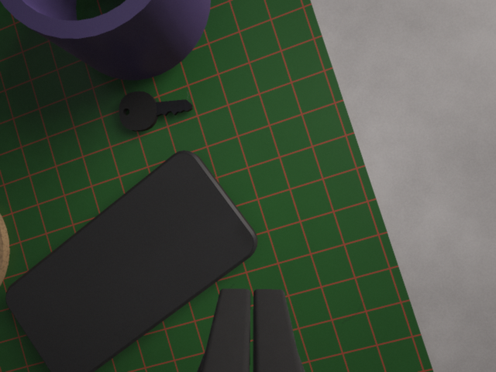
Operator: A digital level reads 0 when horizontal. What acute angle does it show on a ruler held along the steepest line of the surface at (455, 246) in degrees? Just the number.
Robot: 0
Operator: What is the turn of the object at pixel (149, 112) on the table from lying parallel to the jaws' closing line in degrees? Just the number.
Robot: 4
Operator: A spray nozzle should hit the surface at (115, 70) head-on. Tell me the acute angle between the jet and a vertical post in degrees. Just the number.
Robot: 90
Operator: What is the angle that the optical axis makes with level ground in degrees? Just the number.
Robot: 83
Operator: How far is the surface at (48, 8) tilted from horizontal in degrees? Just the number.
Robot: 90
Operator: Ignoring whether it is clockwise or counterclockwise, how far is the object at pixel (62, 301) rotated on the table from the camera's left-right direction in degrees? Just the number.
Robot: 37
